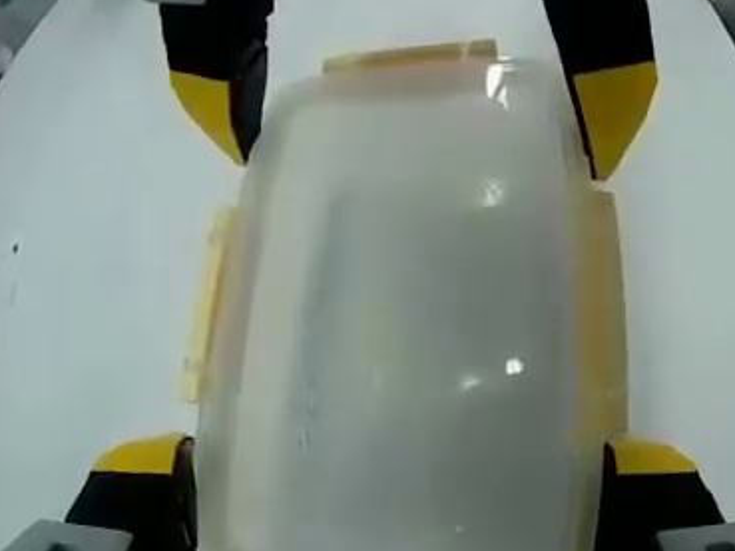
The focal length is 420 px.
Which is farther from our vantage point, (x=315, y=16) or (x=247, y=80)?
(x=315, y=16)

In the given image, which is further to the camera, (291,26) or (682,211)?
(291,26)

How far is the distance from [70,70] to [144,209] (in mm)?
400

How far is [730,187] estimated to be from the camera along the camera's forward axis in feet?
0.476

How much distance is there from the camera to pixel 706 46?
0.170 metres

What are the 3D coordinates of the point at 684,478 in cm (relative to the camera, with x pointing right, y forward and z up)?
(7.1, 6.9, -4.9)

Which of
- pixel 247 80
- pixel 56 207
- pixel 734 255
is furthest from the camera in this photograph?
pixel 56 207

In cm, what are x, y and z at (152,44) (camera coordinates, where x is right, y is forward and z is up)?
(-23.2, 34.9, 23.1)

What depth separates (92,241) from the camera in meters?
0.272

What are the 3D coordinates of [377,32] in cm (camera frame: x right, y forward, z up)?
(0.3, 24.4, 15.8)

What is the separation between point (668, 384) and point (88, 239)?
37.0cm

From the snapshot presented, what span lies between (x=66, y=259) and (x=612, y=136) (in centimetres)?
36.3

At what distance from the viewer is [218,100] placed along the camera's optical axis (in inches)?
4.23

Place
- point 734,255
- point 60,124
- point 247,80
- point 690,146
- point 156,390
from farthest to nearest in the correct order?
point 60,124
point 156,390
point 690,146
point 734,255
point 247,80

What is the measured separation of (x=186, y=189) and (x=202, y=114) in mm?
151

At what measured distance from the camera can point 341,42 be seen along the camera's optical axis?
0.821ft

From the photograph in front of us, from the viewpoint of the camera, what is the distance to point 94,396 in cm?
22.7

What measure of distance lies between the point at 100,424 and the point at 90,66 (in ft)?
1.436

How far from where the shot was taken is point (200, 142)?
26.0 centimetres

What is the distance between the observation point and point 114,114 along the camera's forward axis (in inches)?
12.75

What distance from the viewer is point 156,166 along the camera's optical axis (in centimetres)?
26.9

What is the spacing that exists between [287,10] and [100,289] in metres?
0.253

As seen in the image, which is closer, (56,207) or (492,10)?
(492,10)
